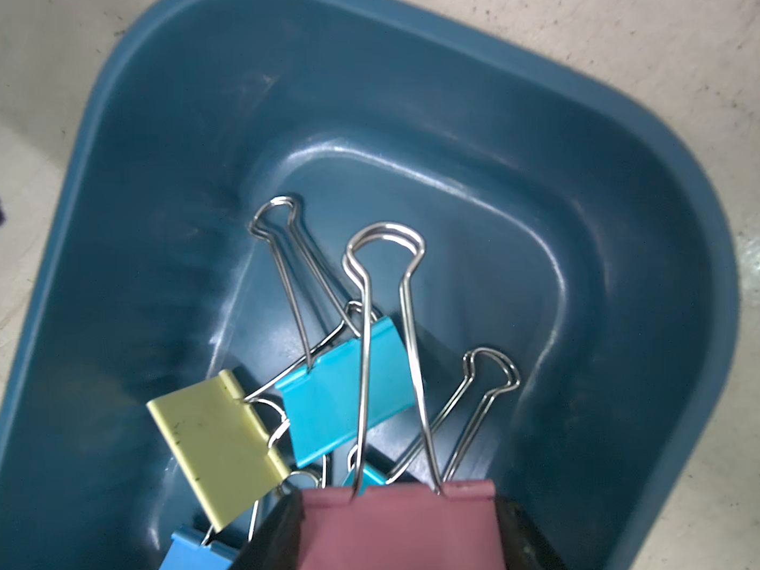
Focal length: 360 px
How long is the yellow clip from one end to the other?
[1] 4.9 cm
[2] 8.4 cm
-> 1
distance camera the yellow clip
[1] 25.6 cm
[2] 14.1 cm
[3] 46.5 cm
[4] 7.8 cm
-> 2
